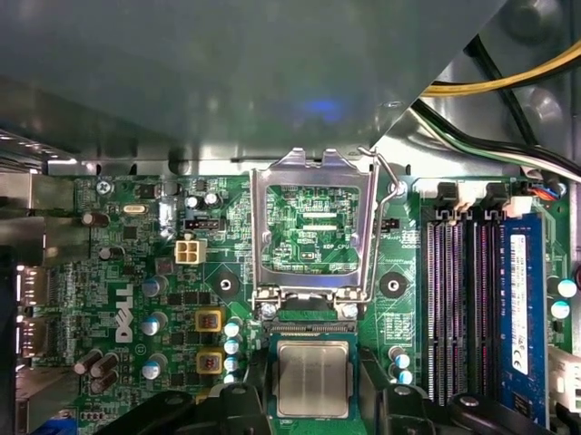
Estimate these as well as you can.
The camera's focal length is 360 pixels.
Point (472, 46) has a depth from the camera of 17.3 cm.
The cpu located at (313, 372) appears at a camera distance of 15.1 cm.
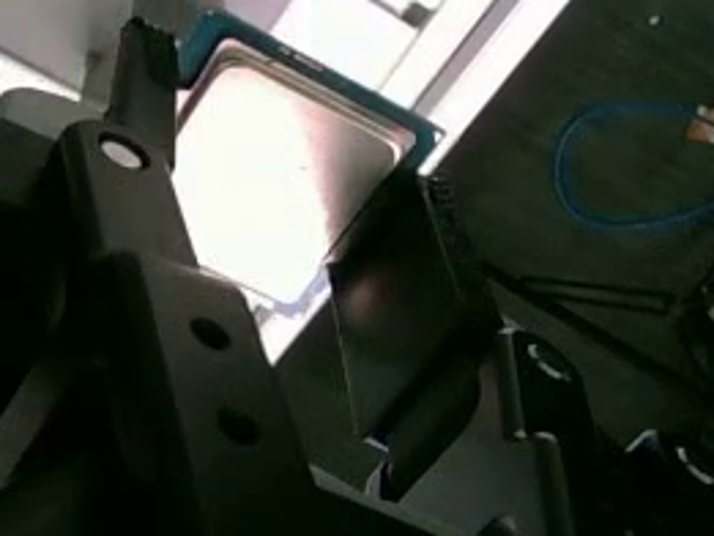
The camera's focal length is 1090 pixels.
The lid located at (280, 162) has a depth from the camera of 14.5 cm.
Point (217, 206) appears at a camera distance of 14.8 cm.
